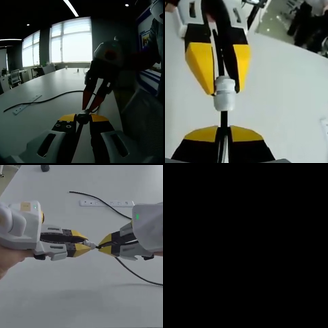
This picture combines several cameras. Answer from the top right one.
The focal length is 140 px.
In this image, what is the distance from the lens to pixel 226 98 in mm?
119

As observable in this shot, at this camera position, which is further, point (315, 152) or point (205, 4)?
point (315, 152)

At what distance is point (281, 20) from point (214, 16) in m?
3.96

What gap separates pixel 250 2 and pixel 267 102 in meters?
0.39

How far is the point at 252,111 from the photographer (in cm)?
35.3

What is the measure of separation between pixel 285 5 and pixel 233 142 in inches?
200.05

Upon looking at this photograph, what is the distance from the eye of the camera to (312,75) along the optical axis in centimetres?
63.5

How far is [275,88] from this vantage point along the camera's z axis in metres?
0.45

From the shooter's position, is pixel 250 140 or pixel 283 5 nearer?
pixel 250 140

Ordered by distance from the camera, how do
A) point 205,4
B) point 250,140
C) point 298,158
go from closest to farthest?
1. point 250,140
2. point 205,4
3. point 298,158

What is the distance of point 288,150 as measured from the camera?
12.77 inches

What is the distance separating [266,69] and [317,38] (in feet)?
8.73

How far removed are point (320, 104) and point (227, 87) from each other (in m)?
0.52

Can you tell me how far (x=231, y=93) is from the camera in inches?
4.79

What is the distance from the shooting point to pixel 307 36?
8.775 ft

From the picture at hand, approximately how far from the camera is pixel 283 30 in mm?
3252

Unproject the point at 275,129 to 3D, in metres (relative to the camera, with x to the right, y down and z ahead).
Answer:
(0.078, 0.126, 0.349)

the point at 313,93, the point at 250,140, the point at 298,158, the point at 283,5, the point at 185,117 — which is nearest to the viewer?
the point at 250,140

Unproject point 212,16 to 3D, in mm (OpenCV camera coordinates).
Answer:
(-43, -85, 168)

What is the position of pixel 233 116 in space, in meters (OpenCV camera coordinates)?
(-0.029, 0.081, 0.317)

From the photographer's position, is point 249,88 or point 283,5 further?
point 283,5

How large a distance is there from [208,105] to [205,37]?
210 millimetres

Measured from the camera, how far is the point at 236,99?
35.0 cm
